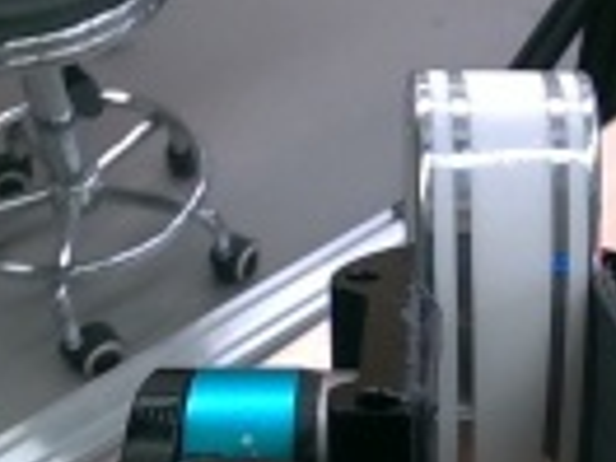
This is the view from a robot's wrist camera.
<question>Now determine: the spot at pixel column 128, row 21 or the white handle at column 501, row 431, which is farther from the camera?</question>
<answer>spot at pixel column 128, row 21</answer>
<question>I'd like the distance from the camera to the spot at pixel column 357, row 105. Report lengths in millimetres. Just the number.</question>
<answer>1531</answer>
<question>what is distance of the spot at pixel column 441, row 137 to the camera
Report lengths in millimetres. Just the number.</question>
<answer>85</answer>
<question>What's the distance to the spot at pixel column 543, row 417 from the camera position? Report lengths in millimetres. Just the number.</question>
<answer>84</answer>
<question>Work out which of the spot at pixel column 7, row 408 and the spot at pixel column 259, row 427 is closer to the camera.</question>
<answer>spot at pixel column 259, row 427</answer>
<question>How far is the white handle at column 501, row 431 located from the spot at pixel column 259, row 427? Report lengths in millimetres. Just the number.</question>
<answer>20</answer>
<question>What's the camera depth reading for the spot at pixel column 67, row 371? Report lengths in millimetres. Just the number.</question>
<answer>1188</answer>
